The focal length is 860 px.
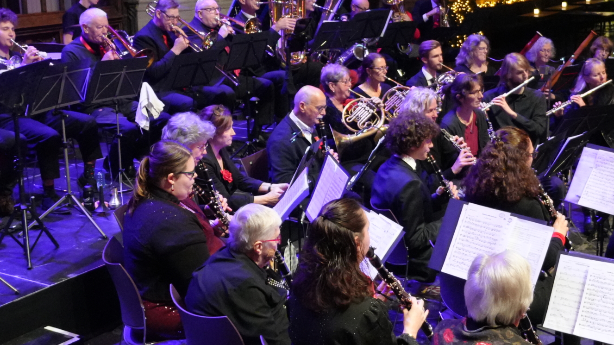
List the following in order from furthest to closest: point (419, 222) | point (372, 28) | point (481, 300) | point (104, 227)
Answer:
1. point (372, 28)
2. point (104, 227)
3. point (419, 222)
4. point (481, 300)

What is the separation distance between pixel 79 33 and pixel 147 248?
15.0 ft

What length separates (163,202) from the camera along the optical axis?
4401 mm

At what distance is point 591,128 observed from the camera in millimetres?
6124

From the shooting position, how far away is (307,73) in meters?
8.89

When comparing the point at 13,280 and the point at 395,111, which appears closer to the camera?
the point at 13,280

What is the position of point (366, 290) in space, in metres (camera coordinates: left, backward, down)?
(-0.23, -3.29, 0.45)

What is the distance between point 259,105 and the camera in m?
8.81

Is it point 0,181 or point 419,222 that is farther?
point 0,181

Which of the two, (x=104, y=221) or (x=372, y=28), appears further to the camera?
(x=372, y=28)

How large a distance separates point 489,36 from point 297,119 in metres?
7.75

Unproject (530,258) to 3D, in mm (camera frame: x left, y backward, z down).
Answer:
(-1010, -3837, 388)

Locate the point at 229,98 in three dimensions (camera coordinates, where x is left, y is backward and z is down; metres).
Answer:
(0.72, -8.13, -0.69)

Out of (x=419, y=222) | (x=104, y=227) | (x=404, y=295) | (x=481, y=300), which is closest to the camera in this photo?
(x=481, y=300)

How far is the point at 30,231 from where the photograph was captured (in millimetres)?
6200

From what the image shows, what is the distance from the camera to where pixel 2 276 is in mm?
5415

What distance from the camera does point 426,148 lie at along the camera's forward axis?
17.1ft

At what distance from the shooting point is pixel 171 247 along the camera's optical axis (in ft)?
14.1

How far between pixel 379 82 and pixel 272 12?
2321mm

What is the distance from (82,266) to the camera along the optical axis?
5.55 m

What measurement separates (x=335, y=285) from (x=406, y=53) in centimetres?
662

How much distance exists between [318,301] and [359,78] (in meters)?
5.13

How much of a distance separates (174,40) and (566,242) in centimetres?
441
